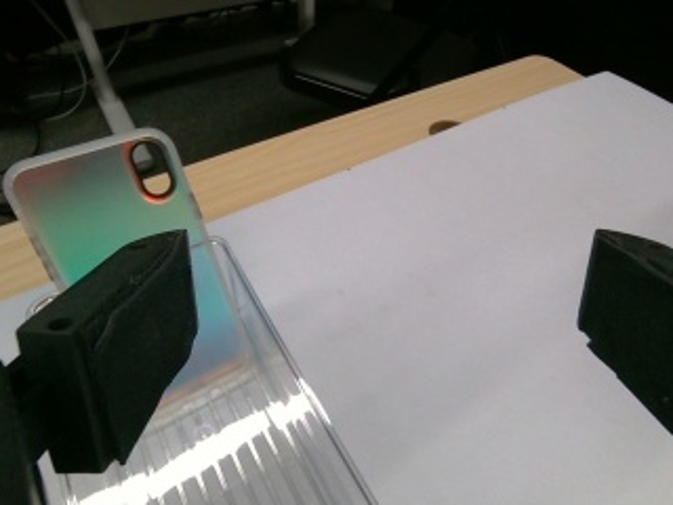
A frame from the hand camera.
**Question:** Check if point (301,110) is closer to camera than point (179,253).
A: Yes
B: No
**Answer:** B

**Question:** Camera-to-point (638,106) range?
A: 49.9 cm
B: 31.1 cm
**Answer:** A

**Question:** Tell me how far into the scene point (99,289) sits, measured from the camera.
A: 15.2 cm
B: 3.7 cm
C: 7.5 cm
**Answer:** C

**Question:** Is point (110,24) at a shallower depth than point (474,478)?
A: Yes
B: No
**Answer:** B

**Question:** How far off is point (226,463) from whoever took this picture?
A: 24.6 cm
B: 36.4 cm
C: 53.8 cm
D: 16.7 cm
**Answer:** A

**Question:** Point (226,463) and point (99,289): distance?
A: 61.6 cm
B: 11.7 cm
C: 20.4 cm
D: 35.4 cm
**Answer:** C

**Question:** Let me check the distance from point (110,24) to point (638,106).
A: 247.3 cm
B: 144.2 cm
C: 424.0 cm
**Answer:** B

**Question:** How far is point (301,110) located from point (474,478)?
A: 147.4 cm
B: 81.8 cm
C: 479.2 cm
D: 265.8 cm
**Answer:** A

